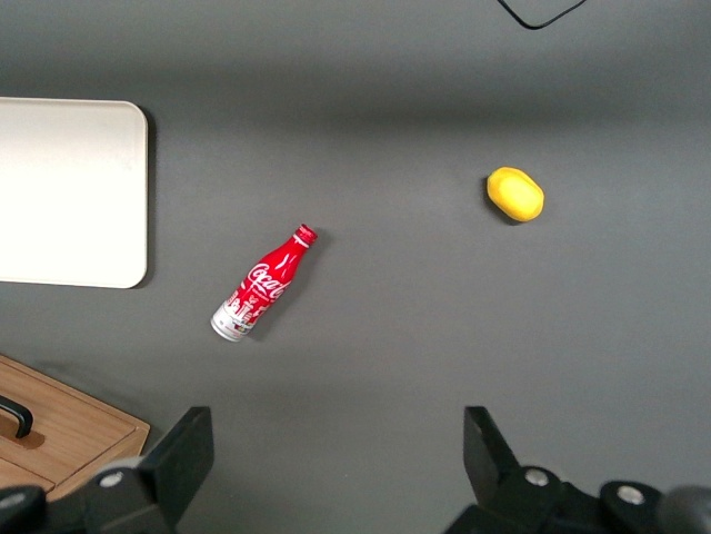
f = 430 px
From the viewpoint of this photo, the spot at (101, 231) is 63.5cm away.
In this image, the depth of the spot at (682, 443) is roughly 61.3cm.
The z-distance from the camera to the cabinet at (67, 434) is 56.7cm.
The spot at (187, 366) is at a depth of 64.5cm.
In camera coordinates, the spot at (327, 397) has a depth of 63.7cm.
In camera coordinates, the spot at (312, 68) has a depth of 60.0cm.
